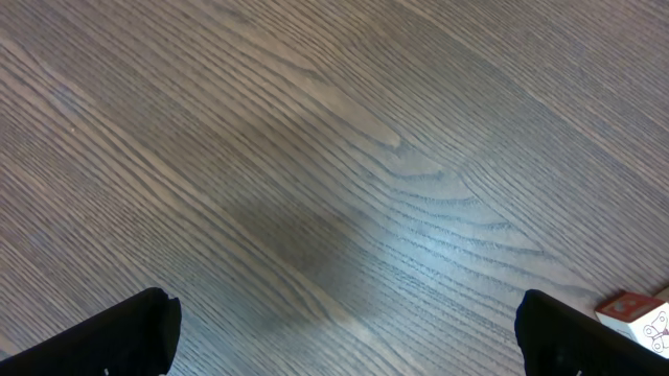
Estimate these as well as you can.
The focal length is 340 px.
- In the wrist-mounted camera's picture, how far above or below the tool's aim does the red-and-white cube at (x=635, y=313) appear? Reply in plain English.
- You need 0.100 metres down.
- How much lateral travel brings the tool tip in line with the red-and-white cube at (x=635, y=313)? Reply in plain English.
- Looks like 0.199 metres right.
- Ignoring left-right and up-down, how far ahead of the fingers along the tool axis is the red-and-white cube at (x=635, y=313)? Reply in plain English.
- About 0.093 metres, forward only.
